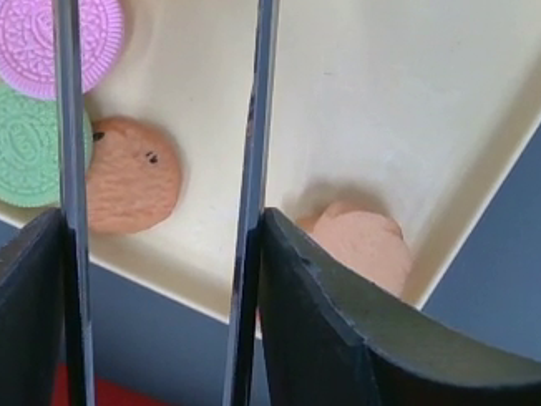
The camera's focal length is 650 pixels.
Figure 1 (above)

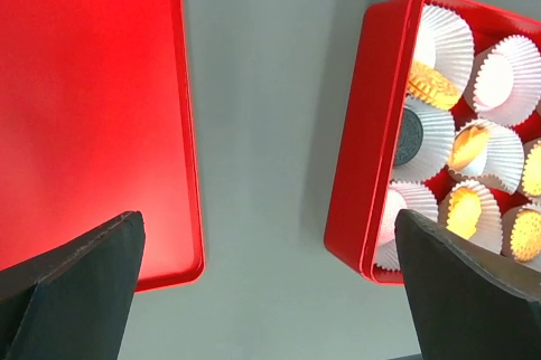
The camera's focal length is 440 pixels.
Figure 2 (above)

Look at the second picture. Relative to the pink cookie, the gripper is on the left.
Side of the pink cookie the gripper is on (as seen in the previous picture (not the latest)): right
